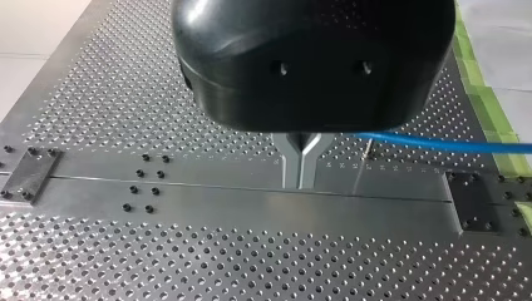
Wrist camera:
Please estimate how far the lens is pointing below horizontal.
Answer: 48°
